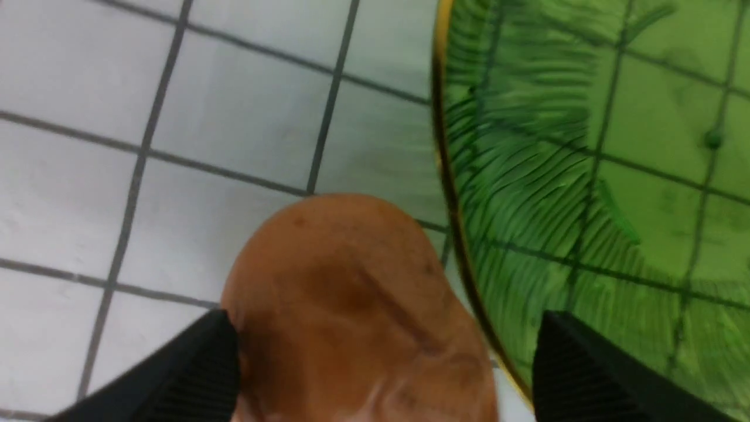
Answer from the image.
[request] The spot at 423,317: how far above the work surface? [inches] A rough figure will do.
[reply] 2
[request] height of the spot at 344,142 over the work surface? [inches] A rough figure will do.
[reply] 0
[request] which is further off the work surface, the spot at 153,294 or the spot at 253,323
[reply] spot at 253,323
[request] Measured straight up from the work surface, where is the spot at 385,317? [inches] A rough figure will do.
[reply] 2
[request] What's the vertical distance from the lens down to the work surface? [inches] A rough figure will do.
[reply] 6
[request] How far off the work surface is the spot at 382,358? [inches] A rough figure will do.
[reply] 2
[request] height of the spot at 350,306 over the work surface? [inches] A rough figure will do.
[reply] 2
